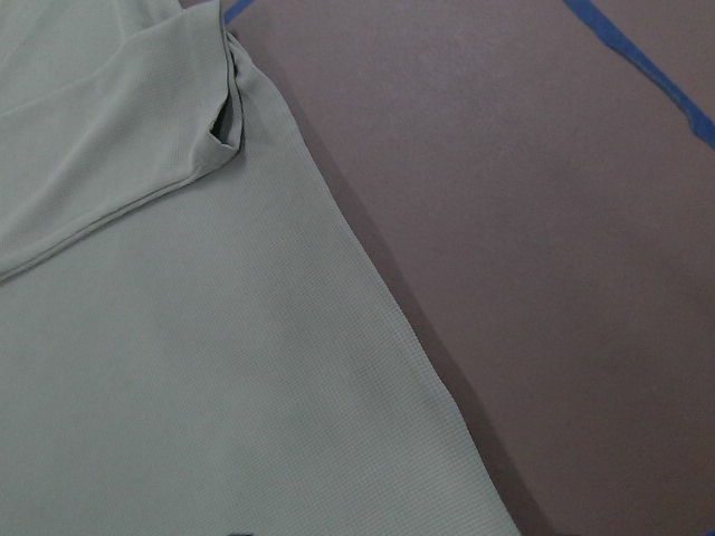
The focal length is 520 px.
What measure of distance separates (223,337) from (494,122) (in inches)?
7.74

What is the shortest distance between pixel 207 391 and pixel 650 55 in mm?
298

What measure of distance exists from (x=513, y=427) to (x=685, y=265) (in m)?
0.106

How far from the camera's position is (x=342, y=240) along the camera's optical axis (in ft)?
0.954

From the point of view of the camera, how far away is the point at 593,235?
24.7 cm

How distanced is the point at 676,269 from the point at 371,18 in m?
0.224

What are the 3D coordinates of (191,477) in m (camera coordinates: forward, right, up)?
(0.296, -0.096, -0.121)

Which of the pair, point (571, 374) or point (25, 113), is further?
point (25, 113)

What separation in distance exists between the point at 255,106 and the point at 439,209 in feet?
0.476

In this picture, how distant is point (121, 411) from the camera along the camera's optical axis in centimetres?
32.5

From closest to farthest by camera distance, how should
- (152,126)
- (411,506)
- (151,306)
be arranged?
(411,506) → (151,306) → (152,126)

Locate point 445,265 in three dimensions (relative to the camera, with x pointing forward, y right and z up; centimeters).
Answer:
(27.0, 4.5, 0.1)

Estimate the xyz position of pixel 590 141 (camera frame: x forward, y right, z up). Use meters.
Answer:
(0.256, 0.115, 0.062)

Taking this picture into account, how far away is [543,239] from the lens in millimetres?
255

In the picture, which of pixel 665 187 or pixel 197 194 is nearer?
pixel 665 187

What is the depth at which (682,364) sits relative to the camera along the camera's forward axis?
0.730 ft

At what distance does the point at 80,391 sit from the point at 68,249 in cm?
10.3

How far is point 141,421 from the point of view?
0.317 metres

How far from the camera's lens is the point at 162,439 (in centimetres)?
30.9

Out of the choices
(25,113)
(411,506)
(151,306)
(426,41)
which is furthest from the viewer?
(25,113)

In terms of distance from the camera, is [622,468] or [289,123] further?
[289,123]

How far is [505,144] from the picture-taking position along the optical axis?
272mm

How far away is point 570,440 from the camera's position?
232 mm
